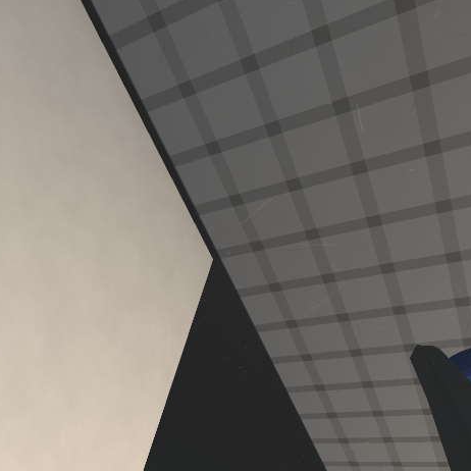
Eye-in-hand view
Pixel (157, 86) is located 21 centimeters from the end effector's fingertips.
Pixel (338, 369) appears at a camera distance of 38 centimeters.
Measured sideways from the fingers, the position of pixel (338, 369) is 12 centimeters to the right.
